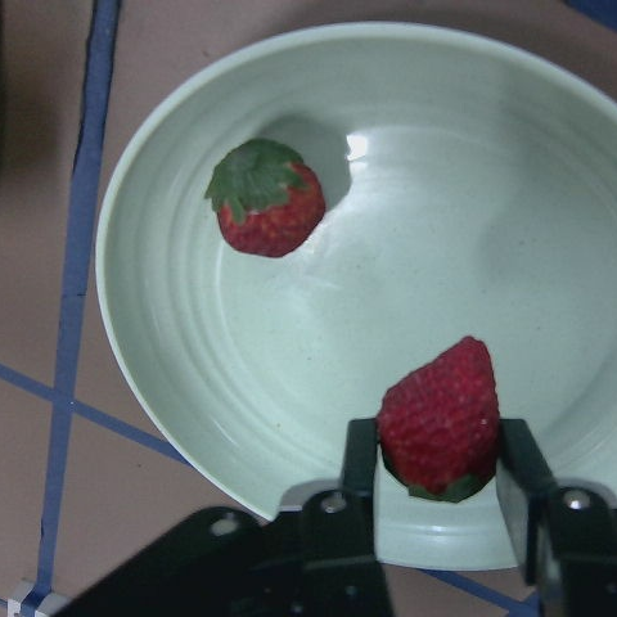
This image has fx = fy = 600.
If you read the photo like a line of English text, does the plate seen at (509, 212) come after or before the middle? after
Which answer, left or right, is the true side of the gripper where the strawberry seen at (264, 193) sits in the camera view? left
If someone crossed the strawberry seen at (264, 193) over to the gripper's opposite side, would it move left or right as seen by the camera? right
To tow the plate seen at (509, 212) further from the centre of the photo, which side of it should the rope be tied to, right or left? right
